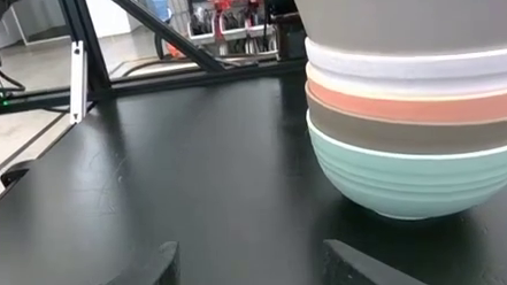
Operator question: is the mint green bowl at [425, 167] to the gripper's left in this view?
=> no
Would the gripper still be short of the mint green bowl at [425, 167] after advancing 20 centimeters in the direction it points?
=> no
